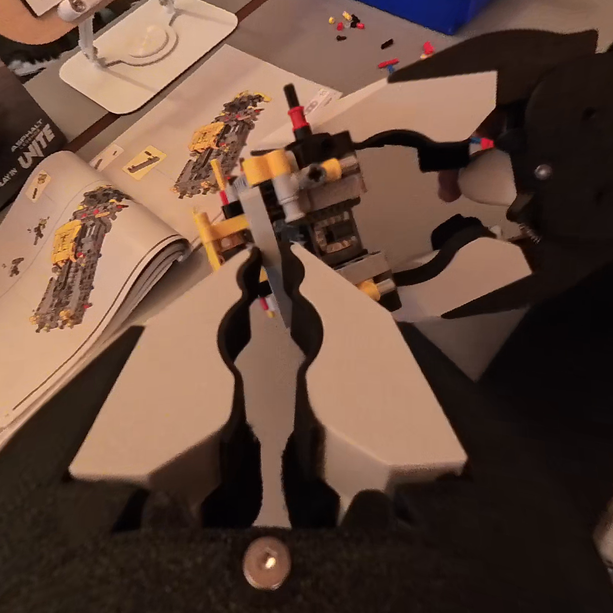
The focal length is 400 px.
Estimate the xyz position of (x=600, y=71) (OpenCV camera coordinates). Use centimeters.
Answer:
(10.4, -8.5, 14.7)

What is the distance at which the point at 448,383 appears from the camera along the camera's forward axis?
3.28 inches

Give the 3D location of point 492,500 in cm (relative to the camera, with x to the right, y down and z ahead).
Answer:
(2.7, 2.9, 6.5)

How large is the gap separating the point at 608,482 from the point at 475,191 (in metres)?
0.219

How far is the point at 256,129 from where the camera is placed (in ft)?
1.463

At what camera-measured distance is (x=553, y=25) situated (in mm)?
477

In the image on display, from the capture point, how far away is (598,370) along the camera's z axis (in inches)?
12.14

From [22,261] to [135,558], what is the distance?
1.471 ft

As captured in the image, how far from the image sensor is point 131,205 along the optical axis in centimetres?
37.6

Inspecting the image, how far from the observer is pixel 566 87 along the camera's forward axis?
0.150m

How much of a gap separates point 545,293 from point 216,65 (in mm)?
495

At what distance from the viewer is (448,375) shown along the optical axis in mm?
85

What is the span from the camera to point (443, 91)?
15.6 centimetres

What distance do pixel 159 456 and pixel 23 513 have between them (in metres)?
0.020
